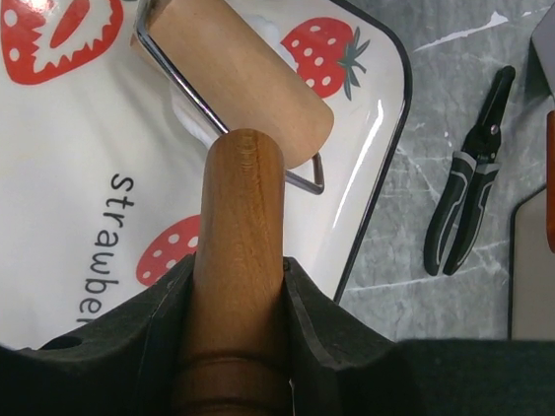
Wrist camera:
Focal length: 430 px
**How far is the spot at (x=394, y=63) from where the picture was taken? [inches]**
11.1 inches

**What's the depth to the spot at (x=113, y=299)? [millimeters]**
225 millimeters

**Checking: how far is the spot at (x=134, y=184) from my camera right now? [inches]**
8.4 inches

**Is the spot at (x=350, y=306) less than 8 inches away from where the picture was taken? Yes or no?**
no

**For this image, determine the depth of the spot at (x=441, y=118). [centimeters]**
32.7 centimeters

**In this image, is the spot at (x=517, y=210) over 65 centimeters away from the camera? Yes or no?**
no

